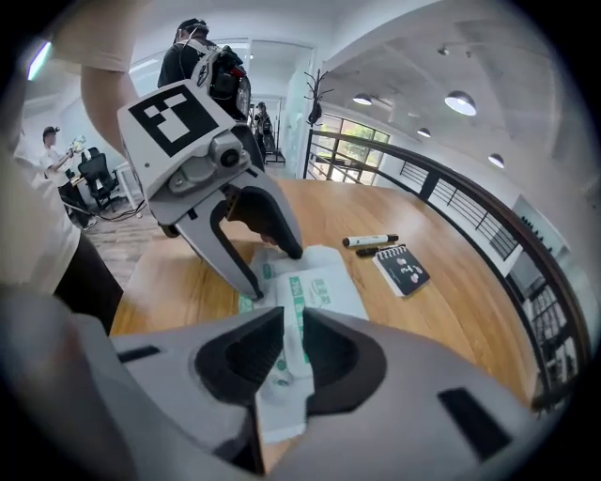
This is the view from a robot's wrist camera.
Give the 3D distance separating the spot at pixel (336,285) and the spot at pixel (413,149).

Estimated: 750.2 centimeters.

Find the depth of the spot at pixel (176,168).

About 8.0 centimeters from the camera.

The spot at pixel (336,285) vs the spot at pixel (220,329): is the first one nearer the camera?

No.

